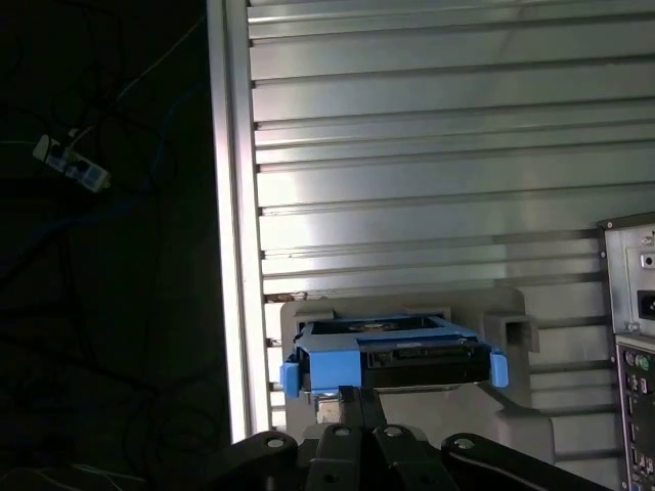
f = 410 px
**Which sits closer to the camera, the light grey holder at x=409, y=307 or the disk at x=420, y=360, in this frame?**
The disk

**Say the depth of point x=111, y=338.**
1.196 m

**Point x=626, y=373 is how far from the camera?**
0.343 m

**Between point x=285, y=33 and point x=123, y=374, which is at greater depth?**
Point x=123, y=374

**What's the as-the-crow-flies distance from point x=571, y=249 to point x=626, y=373?**
0.115 m

**What's the 3D distance the disk at x=420, y=360 to the light grey holder at x=409, y=307?**
0.149 m

**Could you estimate how far point x=571, y=249 is from the camera?**
0.368 m

